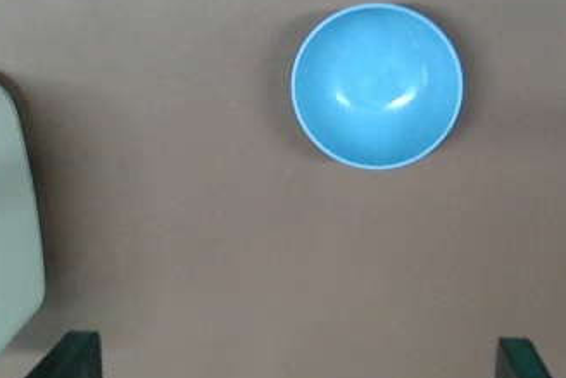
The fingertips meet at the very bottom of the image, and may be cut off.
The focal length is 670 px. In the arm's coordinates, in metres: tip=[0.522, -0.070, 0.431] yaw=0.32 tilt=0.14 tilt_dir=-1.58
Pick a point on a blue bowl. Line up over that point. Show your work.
Blue bowl: at (377, 78)
Spot straight below the gripper: (352, 86)
Offset right in the image ≈ 0.021 m
Offset up in the image ≈ 0.007 m
Image right, in the arm's axes = (cos(yaw), sin(yaw)) = (cos(0.32), sin(0.32)) = (0.949, 0.315)
Image up, in the arm's axes = (-sin(yaw), cos(yaw)) = (-0.315, 0.949)
Move = offset right * image right + offset up * image up = 0.021 * (0.949, 0.315) + 0.007 * (-0.315, 0.949) = (0.018, 0.013) m
Target = tip + move = (0.522, -0.070) + (0.018, 0.013) = (0.540, -0.057) m
Distance to move = sqrt(0.018^2 + 0.013^2) = 0.022 m
Lined up before the move (within 0.02 m)? 0.022 >= 0.02, so no
